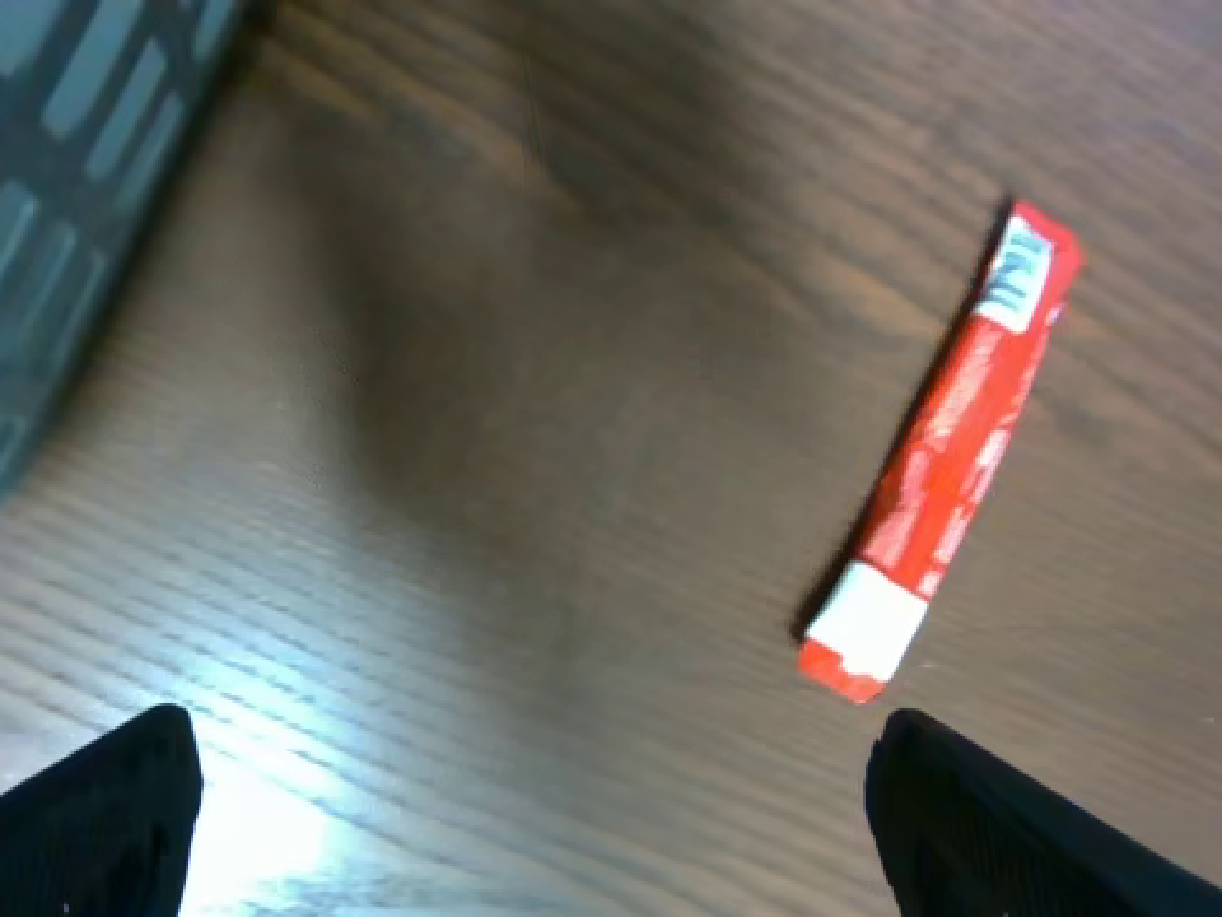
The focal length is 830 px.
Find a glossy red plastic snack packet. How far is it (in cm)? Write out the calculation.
Location: (943, 462)
Opposite edges: (834, 688), (1059, 225)
Size in the image = sqrt((1059 - 834)**2 + (688 - 225)**2) = 515 px
Real size ~ 15.6 cm
Depth = focal length * real size / size in the image = 830 * 15.6 / 515 = 25.1 cm
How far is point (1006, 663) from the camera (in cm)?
25.1
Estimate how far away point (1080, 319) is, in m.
0.26
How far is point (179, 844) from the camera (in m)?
0.09
